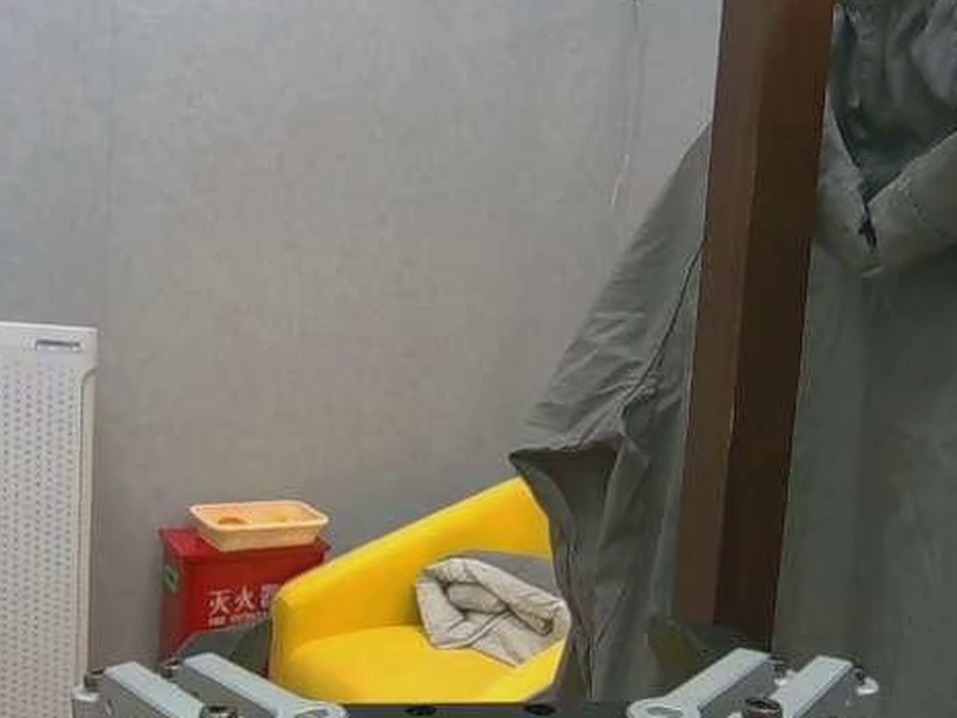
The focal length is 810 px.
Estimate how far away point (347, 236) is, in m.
2.034
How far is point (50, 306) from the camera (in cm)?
168.9
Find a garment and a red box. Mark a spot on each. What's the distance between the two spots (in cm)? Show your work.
Garment: pixel (473, 605), depth ≈ 178.0 cm
Red box: pixel (217, 589), depth ≈ 174.9 cm
Gap across the image ≈ 55.5 cm
Depth gap = 178.0 - 174.9 = 3.1 cm
Straight-line distance = √(gap across the image² + depth gap²) = √(55.5² + 3.1²) = 55.6 cm
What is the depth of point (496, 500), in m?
2.001
